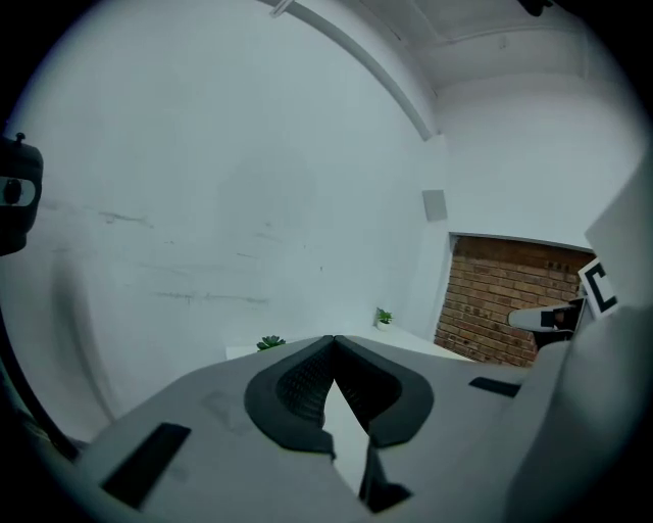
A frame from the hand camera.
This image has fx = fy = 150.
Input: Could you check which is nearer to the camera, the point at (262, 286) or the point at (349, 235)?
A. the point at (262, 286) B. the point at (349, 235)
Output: A
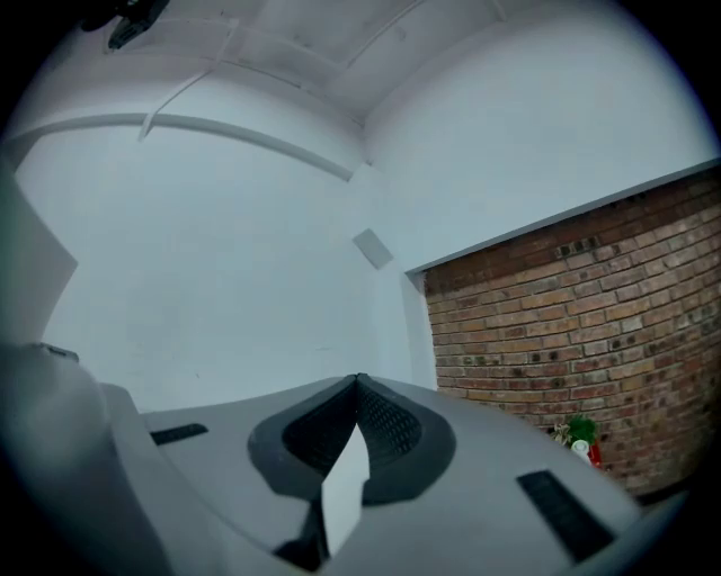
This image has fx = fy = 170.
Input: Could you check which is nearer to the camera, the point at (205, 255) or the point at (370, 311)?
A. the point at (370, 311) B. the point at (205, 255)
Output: B
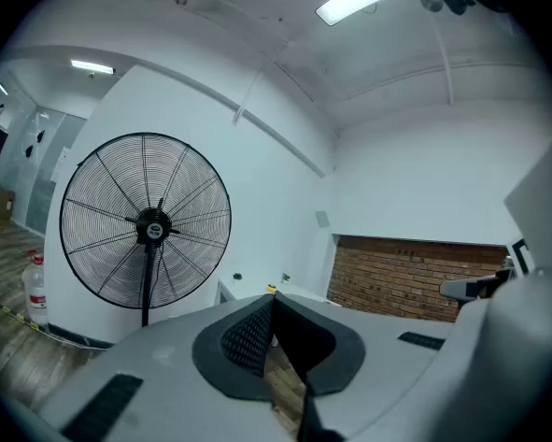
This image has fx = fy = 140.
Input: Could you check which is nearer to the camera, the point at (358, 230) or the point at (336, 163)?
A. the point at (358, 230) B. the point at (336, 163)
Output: A
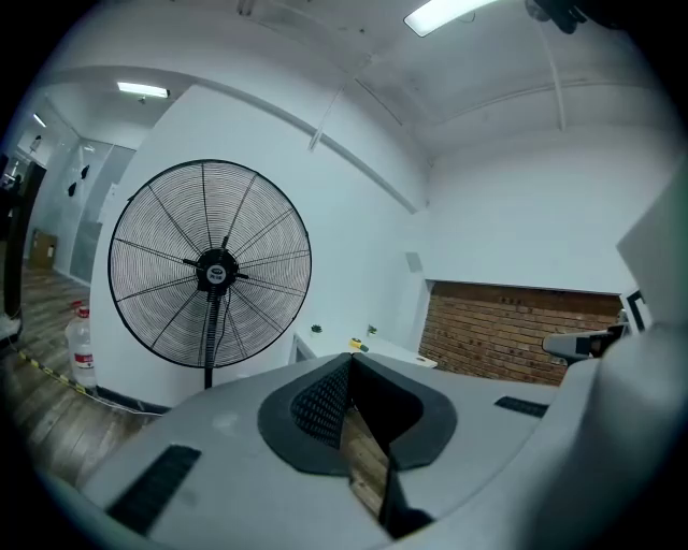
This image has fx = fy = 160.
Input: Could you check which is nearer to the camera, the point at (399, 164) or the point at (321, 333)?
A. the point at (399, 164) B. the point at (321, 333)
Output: B
